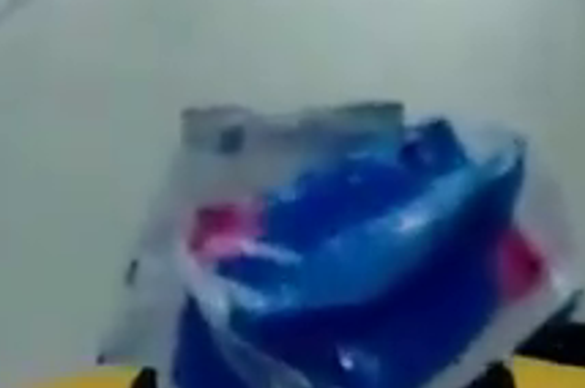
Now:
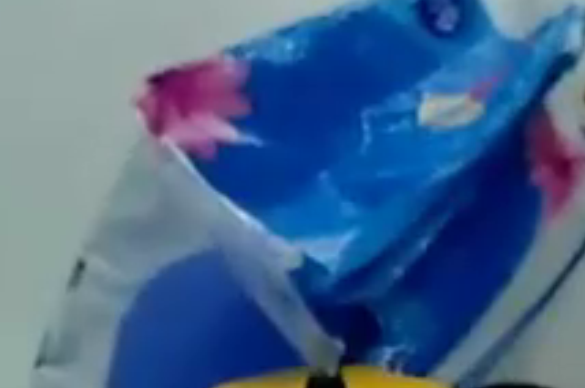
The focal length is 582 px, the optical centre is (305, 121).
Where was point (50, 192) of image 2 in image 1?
[85, 226]
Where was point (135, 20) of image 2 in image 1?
[147, 61]
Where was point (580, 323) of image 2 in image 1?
out of view
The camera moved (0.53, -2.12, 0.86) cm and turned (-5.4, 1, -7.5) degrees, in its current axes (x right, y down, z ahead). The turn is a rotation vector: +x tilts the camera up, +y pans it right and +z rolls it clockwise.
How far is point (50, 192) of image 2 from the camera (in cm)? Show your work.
Match in image 1: (85, 226)
Lens distortion: too large to triangulate
Depth ≈ 23.9 cm
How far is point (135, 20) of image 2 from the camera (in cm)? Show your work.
Match in image 1: (147, 61)
Lens distortion: too large to triangulate
Depth ≈ 31.2 cm
